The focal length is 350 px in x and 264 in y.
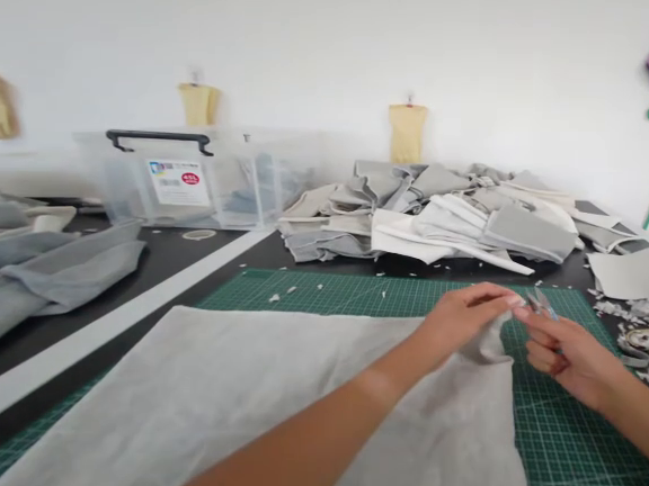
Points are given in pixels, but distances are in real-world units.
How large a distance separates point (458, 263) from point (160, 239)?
687 millimetres

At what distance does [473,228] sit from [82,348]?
0.627 metres

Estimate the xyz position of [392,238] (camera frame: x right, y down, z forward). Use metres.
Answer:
(0.138, -0.011, 0.721)

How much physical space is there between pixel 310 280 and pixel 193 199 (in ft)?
1.518

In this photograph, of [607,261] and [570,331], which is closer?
[570,331]

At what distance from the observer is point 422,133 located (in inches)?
47.98

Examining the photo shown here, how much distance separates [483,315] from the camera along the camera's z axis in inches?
14.53

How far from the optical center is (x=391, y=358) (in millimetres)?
343

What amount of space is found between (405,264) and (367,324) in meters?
0.224

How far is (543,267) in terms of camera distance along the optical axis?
645 millimetres

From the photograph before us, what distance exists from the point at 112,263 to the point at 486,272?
675 millimetres

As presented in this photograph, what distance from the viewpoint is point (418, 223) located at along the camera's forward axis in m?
0.730

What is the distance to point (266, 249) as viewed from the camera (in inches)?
33.45

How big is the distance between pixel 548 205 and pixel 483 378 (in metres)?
0.681

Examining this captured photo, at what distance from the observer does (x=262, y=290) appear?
666 millimetres

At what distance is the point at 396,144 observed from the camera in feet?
4.046

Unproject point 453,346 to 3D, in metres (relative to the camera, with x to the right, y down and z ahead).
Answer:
(0.129, 0.141, 0.347)

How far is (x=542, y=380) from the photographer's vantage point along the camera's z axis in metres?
0.377

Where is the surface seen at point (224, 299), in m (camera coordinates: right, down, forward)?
(-0.140, 0.114, 0.659)

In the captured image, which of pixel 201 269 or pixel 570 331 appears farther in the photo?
pixel 201 269
